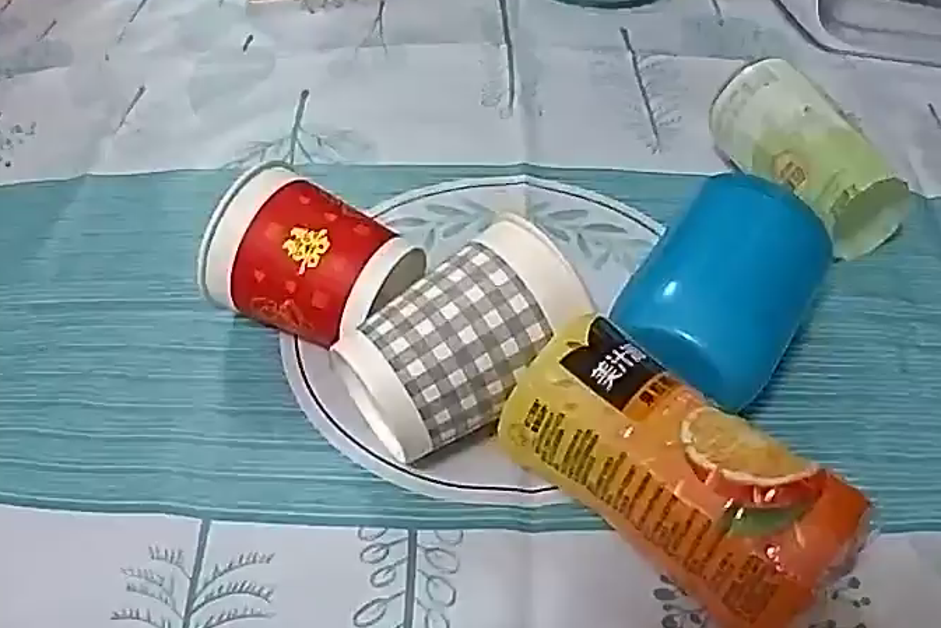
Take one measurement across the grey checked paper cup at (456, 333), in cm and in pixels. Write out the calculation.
Physical size ≈ 5.3 cm
Edge pixels: (417, 281), (505, 396)
Apparent size = √((505 − 417)² + (396 − 281)²) = 145 px
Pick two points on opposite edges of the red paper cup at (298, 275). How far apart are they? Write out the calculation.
Physical size ≈ 5.8 cm
Edge pixels: (270, 325), (342, 202)
Apparent size = √((342 − 270)² + (325 − 202)²) = 143 px
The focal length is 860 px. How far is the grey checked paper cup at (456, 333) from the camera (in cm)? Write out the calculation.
Depth = focal length × physical size ÷ apparent size = 860 × 5.3 ÷ 145 = 31.4 cm
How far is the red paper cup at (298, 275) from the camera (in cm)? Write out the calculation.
Depth = focal length × physical size ÷ apparent size = 860 × 5.8 ÷ 143 = 34.9 cm
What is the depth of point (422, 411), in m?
0.30
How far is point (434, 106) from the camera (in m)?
0.49
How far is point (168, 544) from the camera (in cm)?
31.4
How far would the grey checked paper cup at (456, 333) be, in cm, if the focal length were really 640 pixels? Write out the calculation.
Depth = focal length × physical size ÷ apparent size = 640 × 5.3 ÷ 145 = 23.4 cm
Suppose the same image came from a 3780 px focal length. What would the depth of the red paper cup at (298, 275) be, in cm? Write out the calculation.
Depth = focal length × physical size ÷ apparent size = 3780 × 5.8 ÷ 143 = 153.3 cm
